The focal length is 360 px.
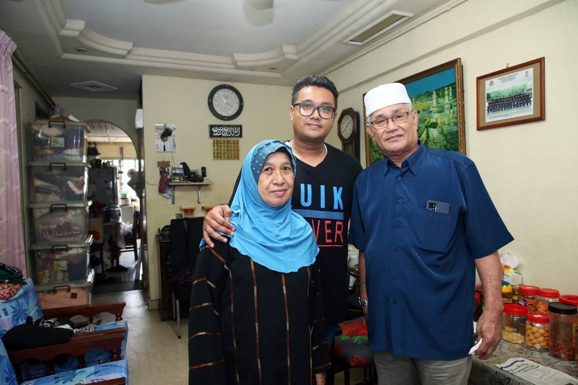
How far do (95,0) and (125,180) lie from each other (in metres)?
9.51

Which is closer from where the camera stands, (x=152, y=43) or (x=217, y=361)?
(x=217, y=361)

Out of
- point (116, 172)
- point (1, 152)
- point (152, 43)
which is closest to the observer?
point (1, 152)

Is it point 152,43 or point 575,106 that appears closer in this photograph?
point 575,106

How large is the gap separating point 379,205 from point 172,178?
127 inches

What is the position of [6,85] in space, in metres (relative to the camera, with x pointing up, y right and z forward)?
(0.75, -1.99, 2.55)

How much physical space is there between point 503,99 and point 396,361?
67.7 inches

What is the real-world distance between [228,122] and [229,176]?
2.20ft

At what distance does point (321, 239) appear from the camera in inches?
59.4

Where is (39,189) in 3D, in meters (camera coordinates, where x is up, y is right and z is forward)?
(0.03, -2.43, 3.51)

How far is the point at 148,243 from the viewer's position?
169 inches

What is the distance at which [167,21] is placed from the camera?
2986mm

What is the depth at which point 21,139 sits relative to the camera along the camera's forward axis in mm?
3387

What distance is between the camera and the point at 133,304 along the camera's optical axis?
456 cm

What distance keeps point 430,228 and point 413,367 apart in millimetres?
562

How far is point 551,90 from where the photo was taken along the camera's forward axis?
1.95 m

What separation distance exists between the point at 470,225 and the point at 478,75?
1.52 metres

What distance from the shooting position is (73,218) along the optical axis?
11.8 feet

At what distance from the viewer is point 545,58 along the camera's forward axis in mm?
1976

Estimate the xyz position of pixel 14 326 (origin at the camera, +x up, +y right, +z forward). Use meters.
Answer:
(-0.75, -1.53, 2.02)

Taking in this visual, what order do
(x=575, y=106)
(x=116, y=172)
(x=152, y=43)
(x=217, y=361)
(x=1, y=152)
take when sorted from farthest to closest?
(x=116, y=172) → (x=152, y=43) → (x=1, y=152) → (x=575, y=106) → (x=217, y=361)

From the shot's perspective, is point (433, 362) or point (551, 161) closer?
point (433, 362)

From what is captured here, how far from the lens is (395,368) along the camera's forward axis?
1.39 metres
